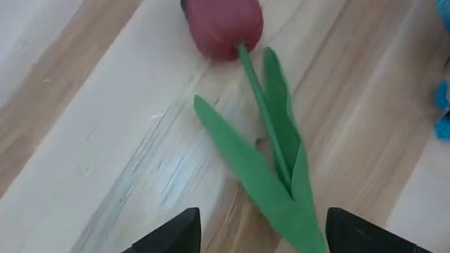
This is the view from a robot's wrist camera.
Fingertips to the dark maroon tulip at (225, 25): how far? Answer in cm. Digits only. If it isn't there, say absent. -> 9.5
